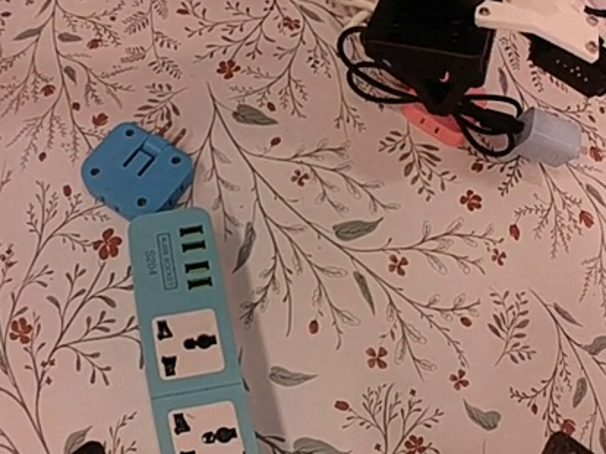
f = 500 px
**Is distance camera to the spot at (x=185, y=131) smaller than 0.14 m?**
no

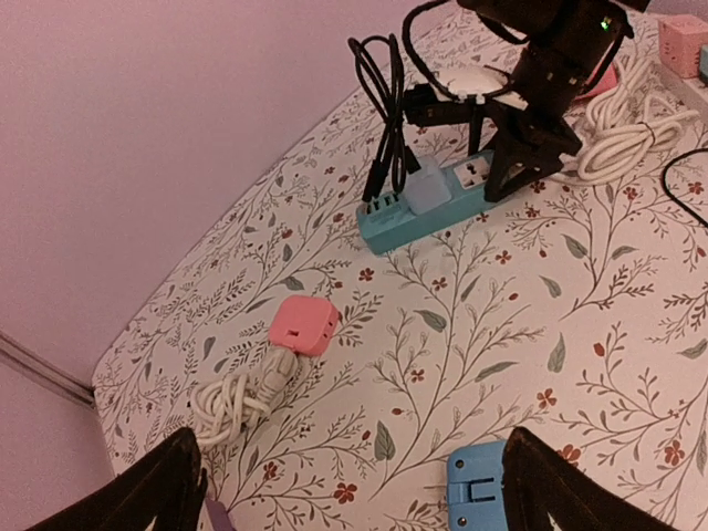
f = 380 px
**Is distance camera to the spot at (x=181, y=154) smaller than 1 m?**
yes

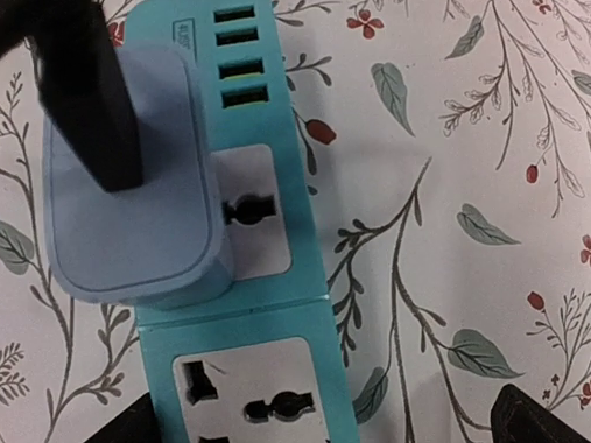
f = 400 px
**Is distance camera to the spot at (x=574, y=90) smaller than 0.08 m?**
no

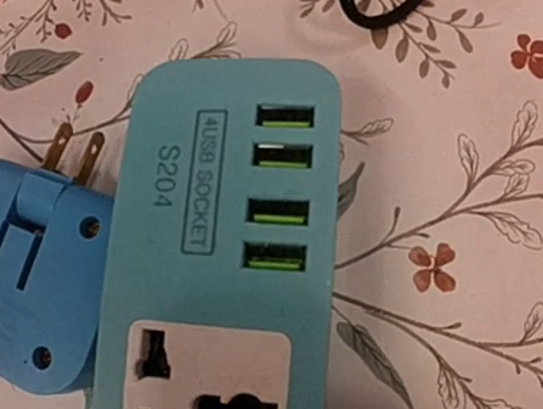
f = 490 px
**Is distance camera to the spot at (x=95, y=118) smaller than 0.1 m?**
no

